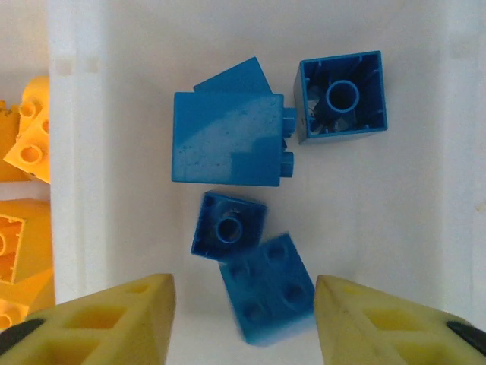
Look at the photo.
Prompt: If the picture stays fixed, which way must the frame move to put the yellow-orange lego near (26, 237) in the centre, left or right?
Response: Left.

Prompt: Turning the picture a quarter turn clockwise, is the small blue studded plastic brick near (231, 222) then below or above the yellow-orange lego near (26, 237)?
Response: Below.

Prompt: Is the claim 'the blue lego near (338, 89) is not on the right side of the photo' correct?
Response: No.

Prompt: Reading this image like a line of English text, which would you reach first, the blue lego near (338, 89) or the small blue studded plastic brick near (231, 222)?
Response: The small blue studded plastic brick.

